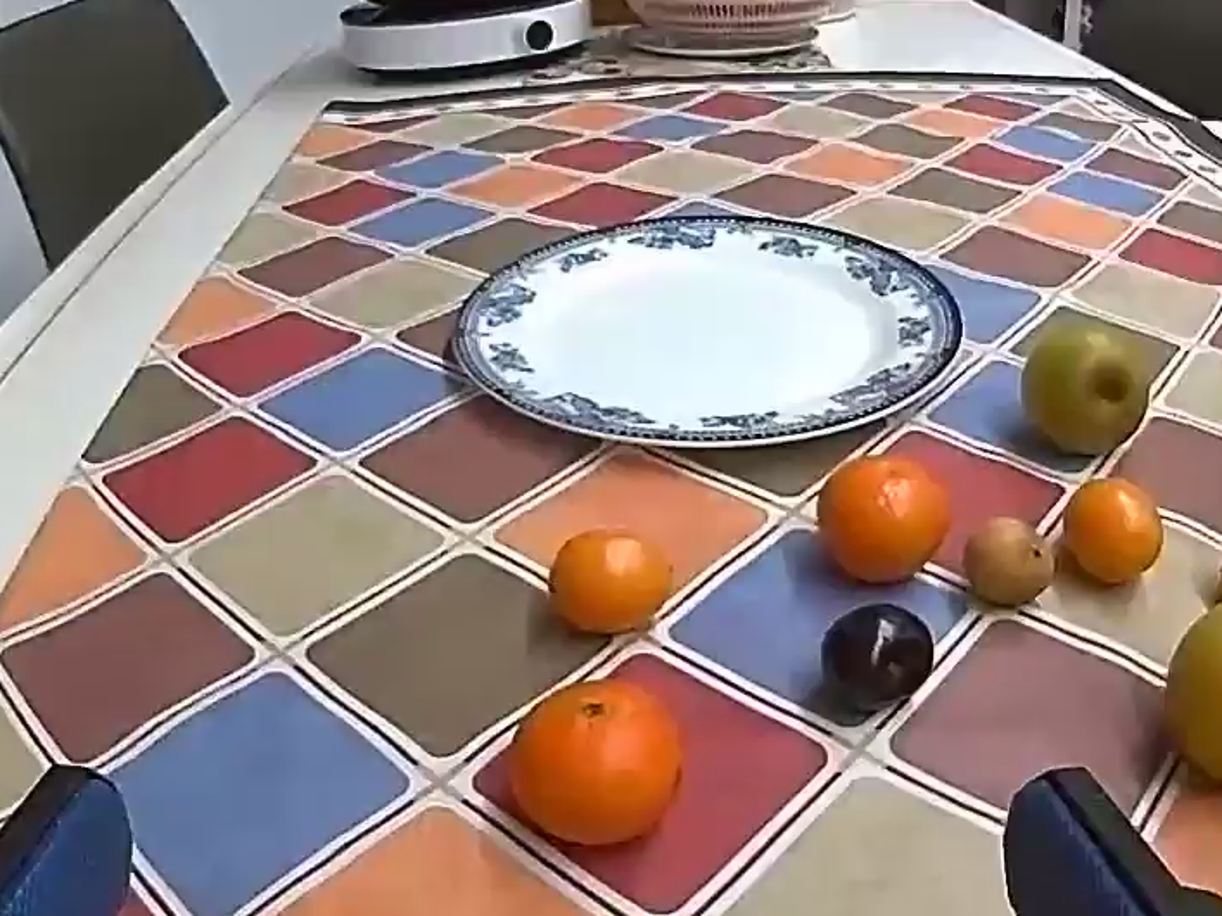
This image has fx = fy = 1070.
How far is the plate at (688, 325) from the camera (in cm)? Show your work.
Physical span ≈ 21.8 cm
Opposite edges: (455, 329), (961, 329)
Apparent span = 961 − 455 = 506 px
Distance = focal length × physical span / apparent span = 1070 × 21.8 / 506 = 46.1 cm
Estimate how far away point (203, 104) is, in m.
1.103
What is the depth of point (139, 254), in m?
0.625
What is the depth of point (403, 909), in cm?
23.5
